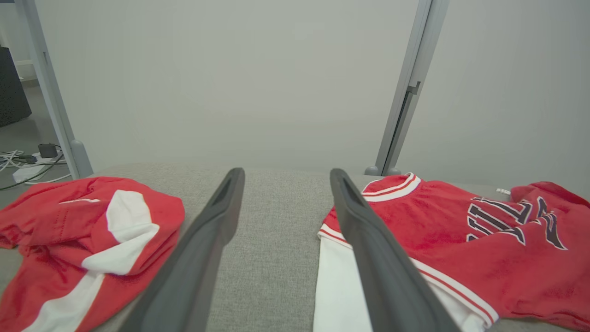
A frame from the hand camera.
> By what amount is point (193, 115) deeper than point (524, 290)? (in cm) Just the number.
46.6
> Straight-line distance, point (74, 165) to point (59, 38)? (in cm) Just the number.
42.2
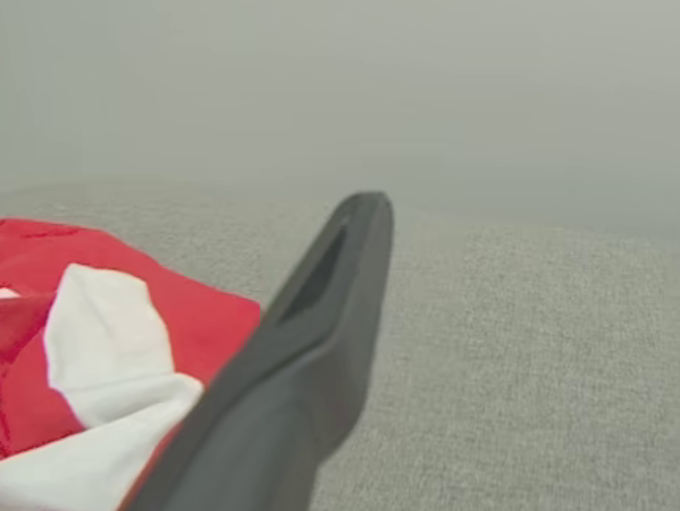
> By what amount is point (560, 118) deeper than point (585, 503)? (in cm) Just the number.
41.9
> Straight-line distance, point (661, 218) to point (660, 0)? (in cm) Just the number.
20.3
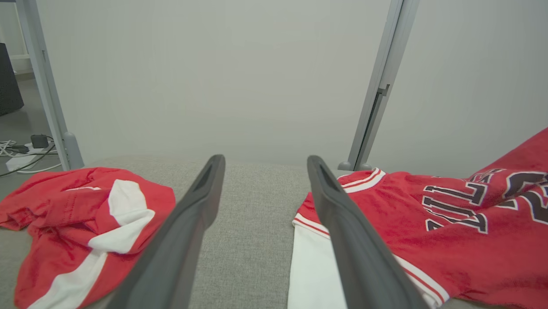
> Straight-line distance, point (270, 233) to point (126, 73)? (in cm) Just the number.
66.4
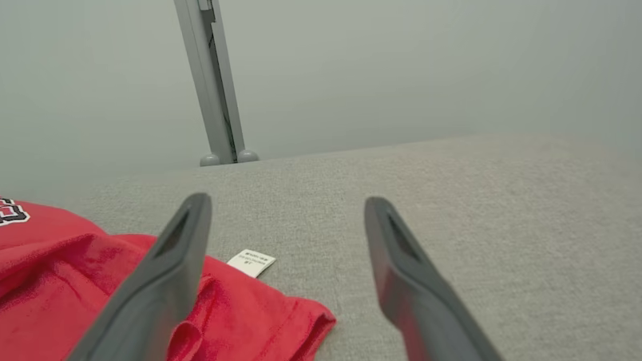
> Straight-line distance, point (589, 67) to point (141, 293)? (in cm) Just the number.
78.4
